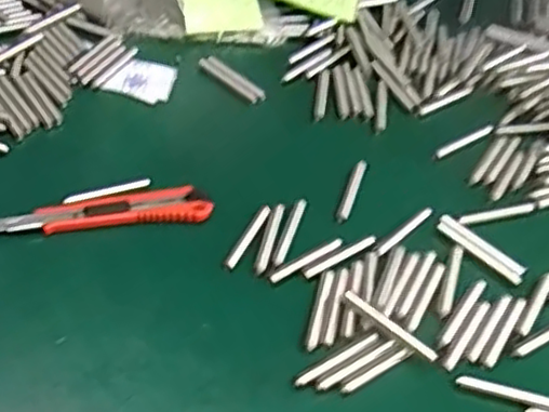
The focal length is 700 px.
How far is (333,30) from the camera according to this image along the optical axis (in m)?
0.638

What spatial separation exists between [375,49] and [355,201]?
19.2 cm

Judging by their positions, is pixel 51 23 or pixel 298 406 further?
pixel 51 23

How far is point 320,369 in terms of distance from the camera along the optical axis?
394 mm

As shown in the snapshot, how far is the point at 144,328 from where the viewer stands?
0.388 meters

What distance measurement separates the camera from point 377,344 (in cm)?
41.4

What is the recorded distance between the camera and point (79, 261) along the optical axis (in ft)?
1.347

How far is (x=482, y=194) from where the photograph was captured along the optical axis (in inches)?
20.95

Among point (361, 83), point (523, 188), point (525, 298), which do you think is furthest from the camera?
point (361, 83)

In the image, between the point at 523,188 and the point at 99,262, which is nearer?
the point at 99,262

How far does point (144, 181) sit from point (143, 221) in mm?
34

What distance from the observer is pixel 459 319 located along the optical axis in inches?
17.46

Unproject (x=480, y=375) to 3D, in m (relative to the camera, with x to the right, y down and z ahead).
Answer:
(0.110, 0.096, 0.419)

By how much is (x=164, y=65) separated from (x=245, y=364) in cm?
28.2

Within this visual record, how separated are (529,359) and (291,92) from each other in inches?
10.35

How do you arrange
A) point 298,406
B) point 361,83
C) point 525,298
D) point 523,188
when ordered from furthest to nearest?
1. point 361,83
2. point 523,188
3. point 525,298
4. point 298,406

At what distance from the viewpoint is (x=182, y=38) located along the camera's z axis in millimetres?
603

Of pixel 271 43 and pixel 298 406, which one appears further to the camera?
pixel 271 43

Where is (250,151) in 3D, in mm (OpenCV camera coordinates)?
(-20, -38, 511)

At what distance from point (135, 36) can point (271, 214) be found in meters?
0.224

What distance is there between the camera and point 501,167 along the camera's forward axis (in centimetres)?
55.6

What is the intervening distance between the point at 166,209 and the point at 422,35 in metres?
0.321

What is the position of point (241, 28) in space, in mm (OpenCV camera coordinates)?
(-32, -148, 617)
